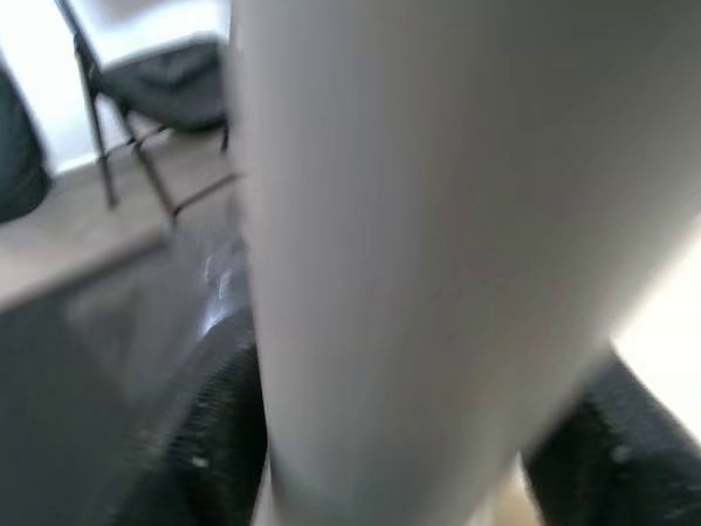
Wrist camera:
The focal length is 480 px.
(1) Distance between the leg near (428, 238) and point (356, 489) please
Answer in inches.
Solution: 1.5 in
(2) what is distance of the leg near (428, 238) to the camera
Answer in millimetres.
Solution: 49 mm
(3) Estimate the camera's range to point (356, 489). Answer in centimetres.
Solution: 6.5 cm
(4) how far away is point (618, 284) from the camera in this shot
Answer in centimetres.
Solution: 5.6 cm
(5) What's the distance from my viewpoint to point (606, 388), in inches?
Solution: 2.6 in
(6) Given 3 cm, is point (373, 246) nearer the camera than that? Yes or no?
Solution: no
